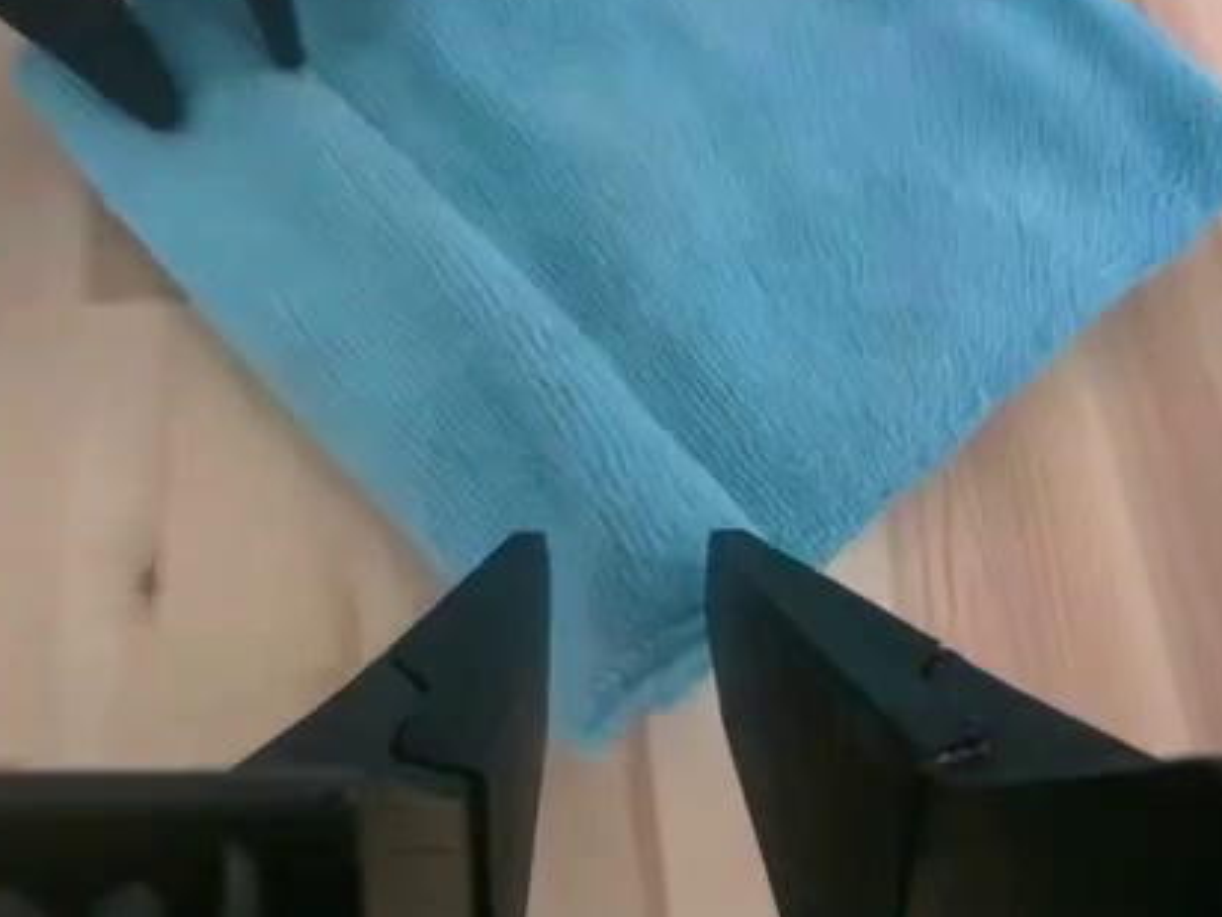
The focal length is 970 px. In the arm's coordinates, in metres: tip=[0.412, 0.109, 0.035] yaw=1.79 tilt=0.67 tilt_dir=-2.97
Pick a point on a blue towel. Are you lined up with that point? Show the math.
Blue towel: pixel (731, 152)
Where the gripper would land if lowered vertically: (597, 594)
Error right in the image ≈ 0.026 m
Error up in the image ≈ 0.079 m
Image right, in the arm's axes = (cos(yaw), sin(yaw)) = (cos(1.79), sin(1.79)) = (-0.217, 0.976)
Image up, in the arm's axes = (-sin(yaw), cos(yaw)) = (-0.976, -0.217)
Move = error right × image right + error up × image up = 0.026 × (-0.217, 0.976) + 0.079 × (-0.976, -0.217) = (-0.083, 0.008) m
New position = tip + move = (0.412, 0.109) + (-0.083, 0.008) = (0.329, 0.117) m
Length of the move = √((-0.083)² + 0.008²) = 0.083 m
Lined up (within 0.02 m)? 0.083 ≥ 0.02, so no
